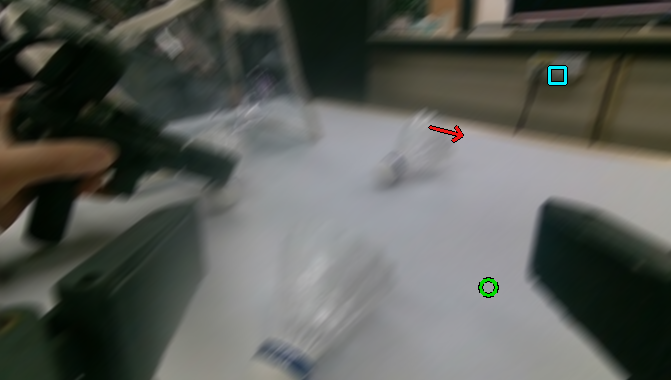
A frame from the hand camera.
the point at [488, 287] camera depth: 20.2 cm.
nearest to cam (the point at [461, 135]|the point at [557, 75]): The point at [461, 135].
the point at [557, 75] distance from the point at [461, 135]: 113.9 cm.
